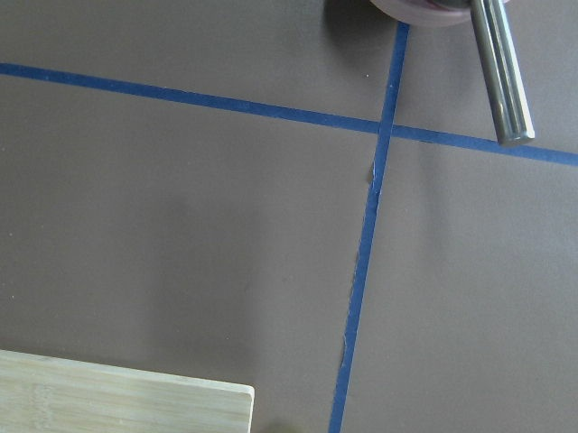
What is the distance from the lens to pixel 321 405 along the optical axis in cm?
35.2

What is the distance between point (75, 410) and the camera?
13.53 inches

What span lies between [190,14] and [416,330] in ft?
1.066

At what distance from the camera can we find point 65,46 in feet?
1.151

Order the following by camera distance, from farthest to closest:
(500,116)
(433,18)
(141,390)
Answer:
(141,390)
(433,18)
(500,116)

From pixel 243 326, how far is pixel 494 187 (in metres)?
0.239

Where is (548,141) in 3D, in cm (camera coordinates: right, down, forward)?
(21.4, -6.1, 34.5)

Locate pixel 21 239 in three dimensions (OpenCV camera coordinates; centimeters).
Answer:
(-22.9, 2.1, 35.4)

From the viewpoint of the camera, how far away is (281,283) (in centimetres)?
35.0

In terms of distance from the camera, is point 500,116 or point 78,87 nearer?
point 500,116

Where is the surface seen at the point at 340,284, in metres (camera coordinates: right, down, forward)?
(0.042, 0.058, 0.349)

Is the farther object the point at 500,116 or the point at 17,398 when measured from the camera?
the point at 17,398

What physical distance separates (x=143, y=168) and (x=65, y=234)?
8.7 cm

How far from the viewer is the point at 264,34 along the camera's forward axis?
0.347 m

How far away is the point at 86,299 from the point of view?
13.94 inches

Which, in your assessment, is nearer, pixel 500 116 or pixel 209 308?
pixel 500 116

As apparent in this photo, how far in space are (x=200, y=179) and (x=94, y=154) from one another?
9.2cm

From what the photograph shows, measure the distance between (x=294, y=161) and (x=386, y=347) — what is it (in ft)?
0.571

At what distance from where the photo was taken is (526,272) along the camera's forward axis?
0.346 m

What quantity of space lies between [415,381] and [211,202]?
0.227 m

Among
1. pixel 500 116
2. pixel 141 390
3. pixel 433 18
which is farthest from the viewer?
pixel 141 390

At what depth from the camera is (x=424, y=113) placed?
0.346m

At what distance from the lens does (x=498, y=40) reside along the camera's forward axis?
24.0 centimetres
